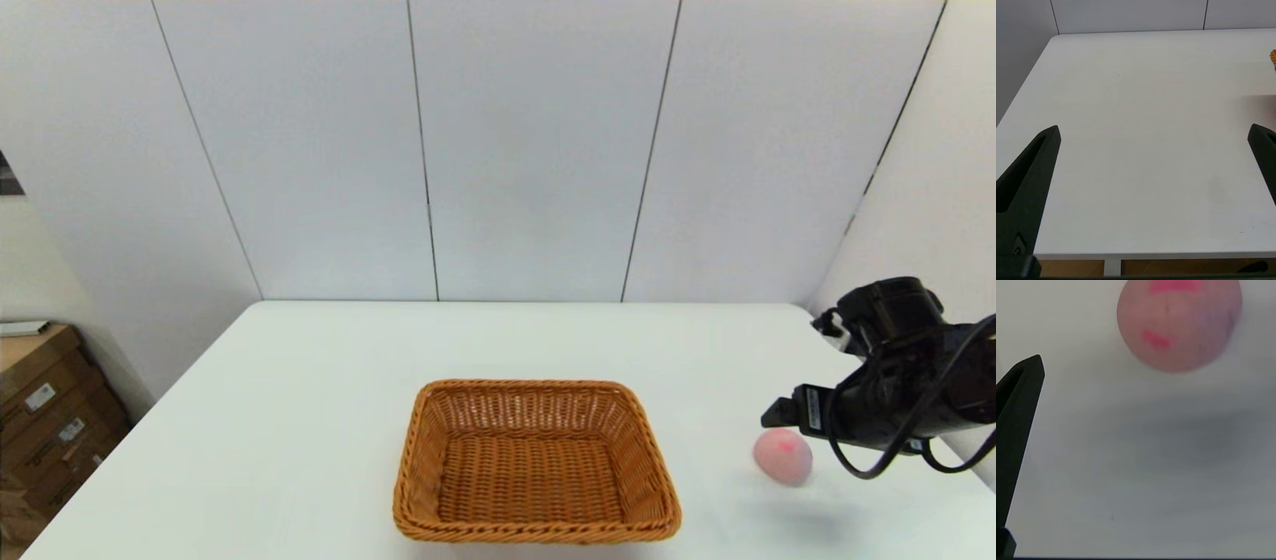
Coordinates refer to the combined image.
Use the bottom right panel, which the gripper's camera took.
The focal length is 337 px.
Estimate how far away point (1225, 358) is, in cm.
22.0
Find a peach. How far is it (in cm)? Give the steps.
Location: (1180, 308)
Endpoints: (1126, 282), (1232, 332)
Apparent size = sqrt((1232 - 1126)**2 + (332 - 282)**2) = 117 px
True size ~ 7.5 cm
Distance from the camera = focal length * true size / apparent size = 337 * 7.5 / 117 = 21.6 cm
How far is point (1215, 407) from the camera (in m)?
0.227
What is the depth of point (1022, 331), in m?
0.222
